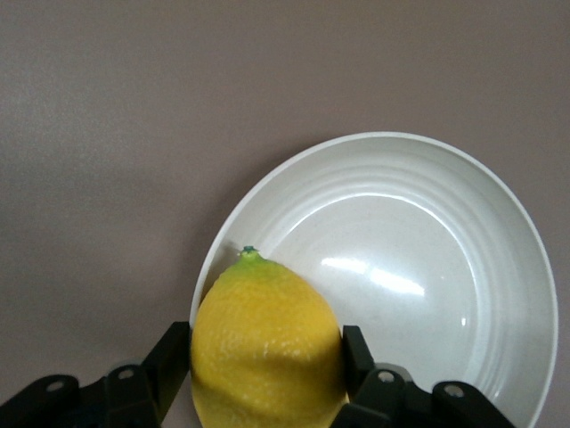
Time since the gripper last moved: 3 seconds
What distance is the cream plate located at (427, 284) from the camera at? Give it in meters. Leave out the unit.
0.191
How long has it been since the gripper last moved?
It has been 3 seconds since the gripper last moved.
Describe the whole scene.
A yellow lemon with a greenish tip sits between two black gripper fingers at the bottom of the view. Behind it is a shiny, round, off-white plate on a plain grey-brown surface.
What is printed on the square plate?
The plate is round, and no print is visible.
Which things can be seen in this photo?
A lemon, a round white plate and a pair of black gripper fingers are in view on a plain surface.
